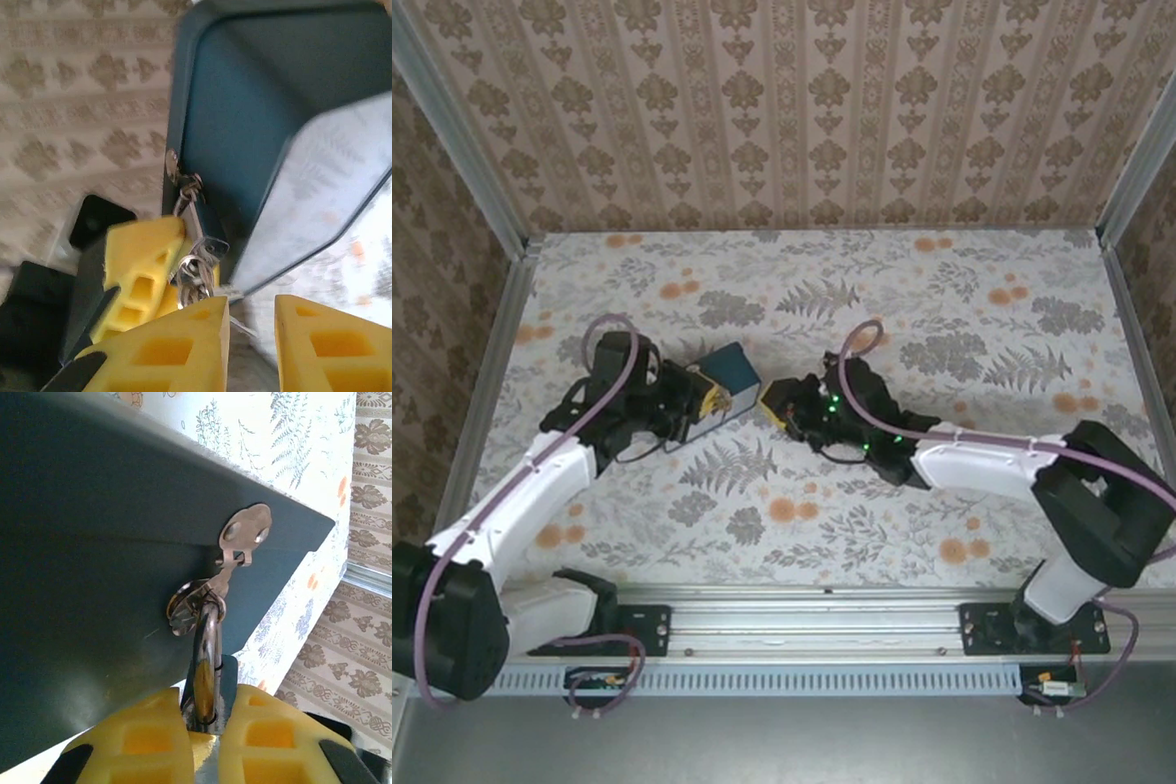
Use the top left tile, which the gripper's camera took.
the dark blue tin @ 254,100 vert. offset from the tool axis, wrist cam: 1.8 in up
forward end effector travel left to the dark blue tin @ 254,100: 2.1 in
